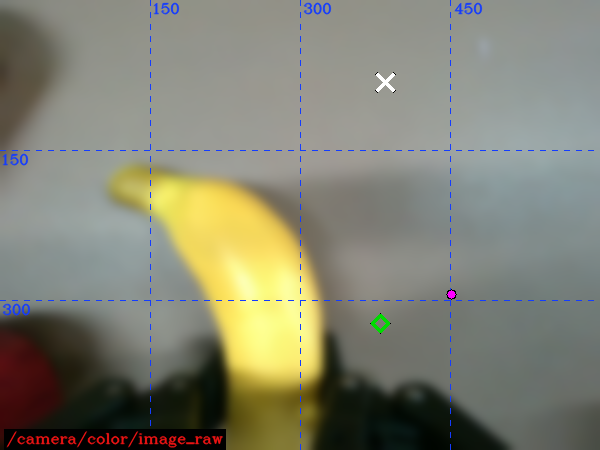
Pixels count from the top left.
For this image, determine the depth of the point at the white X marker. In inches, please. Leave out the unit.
6.1

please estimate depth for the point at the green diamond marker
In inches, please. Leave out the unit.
6.2

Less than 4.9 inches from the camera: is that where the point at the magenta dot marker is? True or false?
False.

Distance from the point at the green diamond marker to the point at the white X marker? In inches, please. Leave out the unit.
4.1

